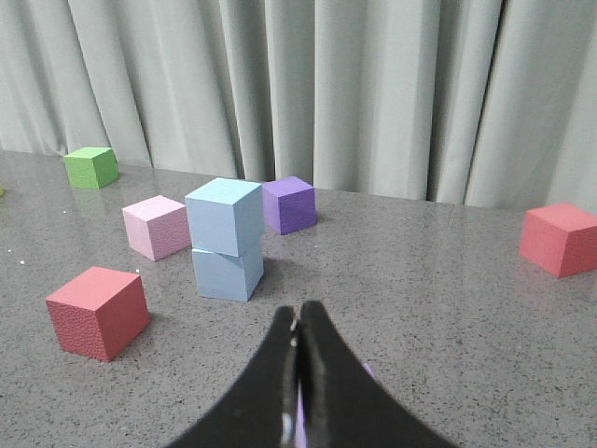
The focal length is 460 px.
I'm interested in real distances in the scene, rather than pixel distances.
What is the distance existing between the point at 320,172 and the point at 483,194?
0.268 m

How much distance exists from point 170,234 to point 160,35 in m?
0.402

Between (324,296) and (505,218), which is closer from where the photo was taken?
(324,296)

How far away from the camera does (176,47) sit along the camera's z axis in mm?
806

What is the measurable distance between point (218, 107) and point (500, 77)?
18.60 inches

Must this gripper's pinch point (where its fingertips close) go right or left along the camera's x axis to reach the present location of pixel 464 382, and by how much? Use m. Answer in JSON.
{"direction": "right", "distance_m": 0.140}

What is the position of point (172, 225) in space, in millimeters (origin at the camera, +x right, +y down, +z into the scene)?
(-163, 16, 608)

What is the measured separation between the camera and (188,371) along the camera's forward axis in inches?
16.56

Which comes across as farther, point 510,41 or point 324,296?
point 510,41

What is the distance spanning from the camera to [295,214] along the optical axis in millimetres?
652

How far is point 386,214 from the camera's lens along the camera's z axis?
702mm

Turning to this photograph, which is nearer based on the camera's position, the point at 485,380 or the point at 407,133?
the point at 485,380

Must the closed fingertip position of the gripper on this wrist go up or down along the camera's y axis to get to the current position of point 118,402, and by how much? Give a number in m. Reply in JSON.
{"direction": "down", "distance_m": 0.128}

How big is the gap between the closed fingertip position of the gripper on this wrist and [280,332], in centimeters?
2.1

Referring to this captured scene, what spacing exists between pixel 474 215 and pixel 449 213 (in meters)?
0.035

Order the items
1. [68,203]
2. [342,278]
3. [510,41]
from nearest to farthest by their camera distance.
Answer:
[342,278] < [510,41] < [68,203]

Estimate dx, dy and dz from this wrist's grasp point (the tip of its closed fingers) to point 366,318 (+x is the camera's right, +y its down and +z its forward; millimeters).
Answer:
(70, 77, 361)

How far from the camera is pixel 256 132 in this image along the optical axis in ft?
2.777

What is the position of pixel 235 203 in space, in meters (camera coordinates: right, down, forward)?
(-0.060, -0.009, 0.460)

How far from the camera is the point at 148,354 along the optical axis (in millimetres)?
444

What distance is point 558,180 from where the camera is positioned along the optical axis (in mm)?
703

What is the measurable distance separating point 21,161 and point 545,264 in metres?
1.041

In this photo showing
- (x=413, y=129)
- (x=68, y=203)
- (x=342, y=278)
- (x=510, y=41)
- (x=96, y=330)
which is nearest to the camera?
(x=96, y=330)

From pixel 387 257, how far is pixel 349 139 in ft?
0.881

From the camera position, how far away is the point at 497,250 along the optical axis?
590 millimetres

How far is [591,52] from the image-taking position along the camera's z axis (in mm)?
615

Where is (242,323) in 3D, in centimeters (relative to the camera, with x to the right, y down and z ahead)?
(-5.6, 11.4, 47.8)
